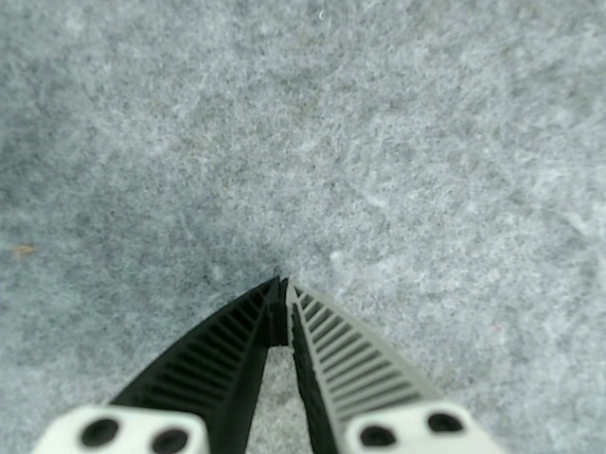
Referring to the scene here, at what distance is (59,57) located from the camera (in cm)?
11.2

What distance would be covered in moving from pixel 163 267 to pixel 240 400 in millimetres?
48

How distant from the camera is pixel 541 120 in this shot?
0.380ft

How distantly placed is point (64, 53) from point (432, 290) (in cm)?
11.9

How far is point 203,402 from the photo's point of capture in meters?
0.08

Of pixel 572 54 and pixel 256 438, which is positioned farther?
pixel 256 438

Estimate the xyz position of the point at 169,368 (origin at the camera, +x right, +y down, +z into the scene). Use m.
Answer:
(-0.028, 0.029, 0.090)

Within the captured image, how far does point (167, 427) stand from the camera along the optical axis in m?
0.07

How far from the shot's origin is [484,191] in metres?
0.12

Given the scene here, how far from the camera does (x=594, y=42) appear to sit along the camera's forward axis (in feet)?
0.37

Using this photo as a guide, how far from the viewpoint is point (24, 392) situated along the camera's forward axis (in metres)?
0.13

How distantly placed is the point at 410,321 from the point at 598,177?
2.60 inches

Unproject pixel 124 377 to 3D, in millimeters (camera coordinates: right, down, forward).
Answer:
(-53, 45, 129)

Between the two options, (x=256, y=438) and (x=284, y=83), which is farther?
(x=256, y=438)

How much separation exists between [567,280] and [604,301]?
0.01 metres

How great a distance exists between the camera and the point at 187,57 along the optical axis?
0.367 ft

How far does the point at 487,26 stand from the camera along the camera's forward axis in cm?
11.1

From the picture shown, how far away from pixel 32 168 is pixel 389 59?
10.1cm

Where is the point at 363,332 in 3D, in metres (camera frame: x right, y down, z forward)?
(0.014, 0.024, 0.100)
